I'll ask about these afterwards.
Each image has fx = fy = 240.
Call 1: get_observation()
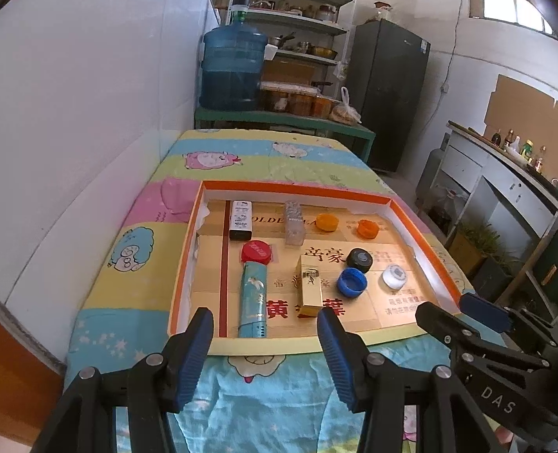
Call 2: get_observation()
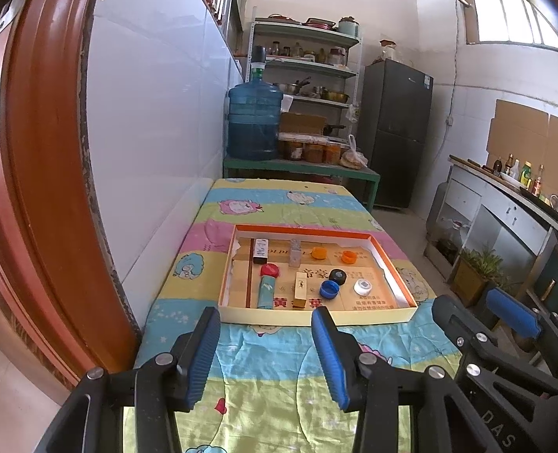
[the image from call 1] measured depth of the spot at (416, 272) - 10.9 in
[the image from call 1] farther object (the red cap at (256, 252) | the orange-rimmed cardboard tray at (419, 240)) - the orange-rimmed cardboard tray
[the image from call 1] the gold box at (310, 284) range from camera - 8.2 in
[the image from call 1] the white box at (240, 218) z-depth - 10.9 in
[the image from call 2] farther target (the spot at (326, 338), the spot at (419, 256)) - the spot at (419, 256)
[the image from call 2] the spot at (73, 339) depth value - 5.8 in
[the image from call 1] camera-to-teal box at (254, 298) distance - 7.6 in
